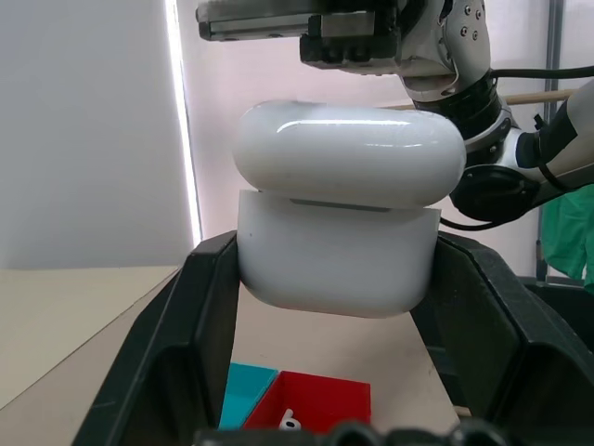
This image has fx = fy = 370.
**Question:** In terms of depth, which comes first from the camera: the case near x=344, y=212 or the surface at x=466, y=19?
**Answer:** case near x=344, y=212

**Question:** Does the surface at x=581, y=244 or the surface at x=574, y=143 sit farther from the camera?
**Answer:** surface at x=581, y=244

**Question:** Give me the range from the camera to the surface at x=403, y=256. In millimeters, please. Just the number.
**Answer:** 87

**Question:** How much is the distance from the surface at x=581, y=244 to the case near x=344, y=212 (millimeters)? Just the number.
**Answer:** 1007

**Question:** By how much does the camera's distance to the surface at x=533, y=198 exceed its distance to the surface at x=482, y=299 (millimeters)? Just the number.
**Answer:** 243

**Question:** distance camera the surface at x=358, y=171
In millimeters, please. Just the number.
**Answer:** 76

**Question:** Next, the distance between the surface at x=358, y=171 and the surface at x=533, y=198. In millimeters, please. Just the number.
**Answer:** 303

